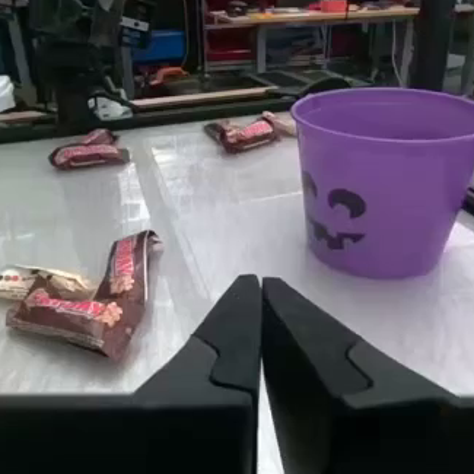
Compared with the jaws, is the purple bucket located at [395, 143] on the left or the right? Tell me briefly.

Going by the photo, right.

how far do the fingers have to go forward to get to the purple bucket located at [395, 143]
Tell me briefly.

About 196 mm, forward only.

